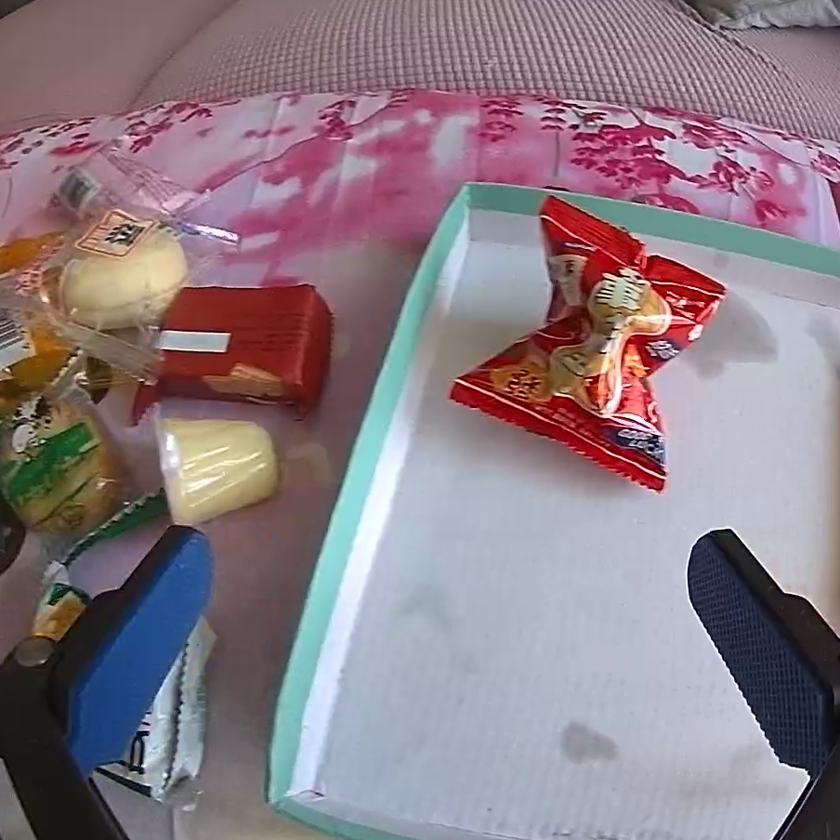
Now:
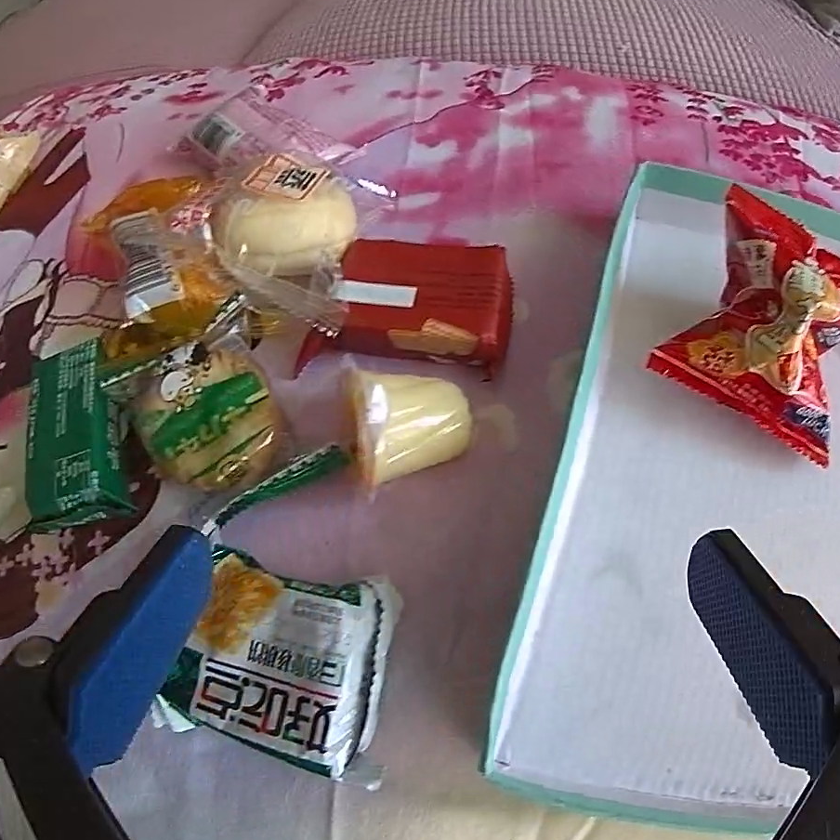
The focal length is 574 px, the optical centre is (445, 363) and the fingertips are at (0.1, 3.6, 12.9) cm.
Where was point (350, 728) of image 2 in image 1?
[164, 752]
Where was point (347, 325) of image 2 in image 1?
[167, 373]
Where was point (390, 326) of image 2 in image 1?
[204, 372]
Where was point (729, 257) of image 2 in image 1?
[550, 274]
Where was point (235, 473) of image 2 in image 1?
[73, 517]
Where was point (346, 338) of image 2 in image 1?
[172, 385]
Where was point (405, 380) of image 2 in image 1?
[211, 425]
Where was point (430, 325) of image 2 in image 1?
[238, 369]
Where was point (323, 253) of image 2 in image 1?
[145, 305]
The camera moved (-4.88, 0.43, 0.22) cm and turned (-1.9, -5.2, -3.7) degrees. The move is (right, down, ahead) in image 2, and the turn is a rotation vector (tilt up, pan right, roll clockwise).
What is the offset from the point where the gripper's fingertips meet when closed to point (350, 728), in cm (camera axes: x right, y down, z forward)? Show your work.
In image 1: (164, 752)
Lens distortion: too large to triangulate
Depth ≈ 12.5 cm
Right of the camera ≈ -2.4 cm
Down from the camera ≈ 9.4 cm
Offset = (right, down, depth) − fingertips = (-2.4, 9.4, 12.5) − (0.1, 3.6, 12.9) = (-2.5, 5.8, -0.4) cm
Is that point where the fingertips would close? no
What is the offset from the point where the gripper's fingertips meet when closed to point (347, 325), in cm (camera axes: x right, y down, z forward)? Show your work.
In image 1: (167, 373)
Lens distortion: too large to triangulate
Depth ≈ 19.8 cm
Right of the camera = (x − centre x) × depth / focal length = (347 − 445) × 19.8 / 574 = -3.4 cm
Down from the camera = (y − centre y) × depth / focal length = (325 − 363) × 19.8 / 574 = -1.3 cm
Offset = (right, down, depth) − fingertips = (-3.4, -1.3, 19.8) − (0.1, 3.6, 12.9) = (-3.5, -4.9, 6.9) cm
Is that point where the fingertips would close? no
